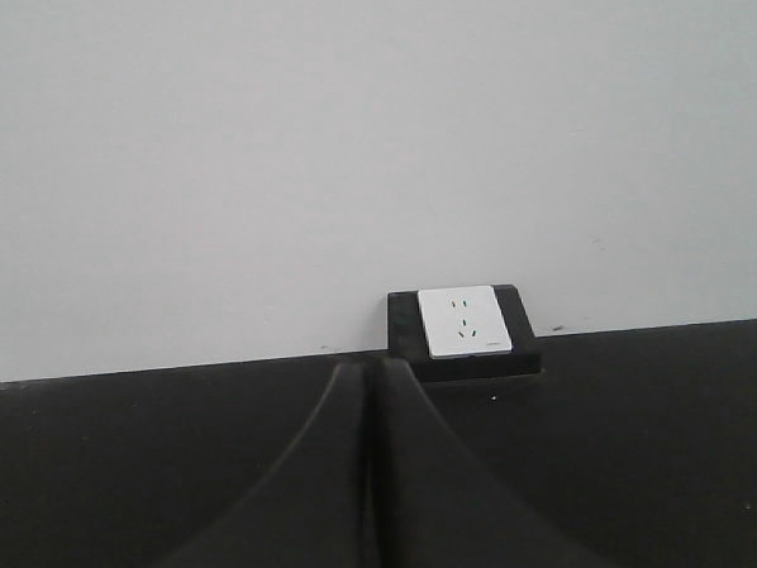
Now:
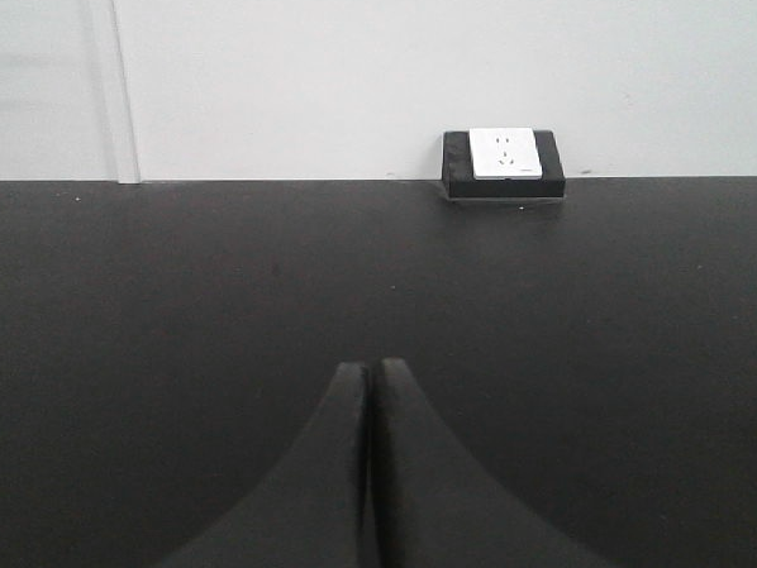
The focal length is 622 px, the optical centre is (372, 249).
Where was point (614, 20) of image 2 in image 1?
[574, 158]
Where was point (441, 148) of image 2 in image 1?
[385, 313]
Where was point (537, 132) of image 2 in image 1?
[498, 289]
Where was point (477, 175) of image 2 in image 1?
[434, 354]
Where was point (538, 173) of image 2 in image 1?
[508, 347]
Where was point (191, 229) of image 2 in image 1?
[44, 492]
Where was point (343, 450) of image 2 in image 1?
on the gripper
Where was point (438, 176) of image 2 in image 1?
[385, 346]
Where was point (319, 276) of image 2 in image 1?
out of view
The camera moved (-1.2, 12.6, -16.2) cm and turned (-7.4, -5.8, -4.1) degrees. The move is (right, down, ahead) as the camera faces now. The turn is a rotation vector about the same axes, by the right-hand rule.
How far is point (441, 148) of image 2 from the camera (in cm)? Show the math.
In image 1: (385, 313)
Lens distortion: small
Corrected for the turn = (385, 313) rotated by (7.4, 5.8, 4.1) degrees = (446, 236)
Disparity in y = 236 - 148 = 88 px
Pixels from centre = 236 - 249 = -13 px
Depth = (focal length · move down - pixels from centre · move ahead) / disparity = (622 · 12.6 - (-13) · (-16.2)) / 88 = (7837.2 - 210.6) / 88 = 7626.6 / 88 = 86.7 cm
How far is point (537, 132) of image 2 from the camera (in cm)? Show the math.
In image 1: (498, 289)
Lens distortion: small
Corrected for the turn = (498, 289) rotated by (7.4, 5.8, 4.1) degrees = (565, 220)
Disparity in y = 220 - 132 = 88 px
Pixels from centre = 220 - 249 = -29 px
Depth = (focal length · move down - pixels from centre · move ahead) / disparity = (622 · 12.6 - (-29) · (-16.2)) / 88 = (7837.2 - 469.8) / 88 = 7367.4 / 88 = 83.7 cm
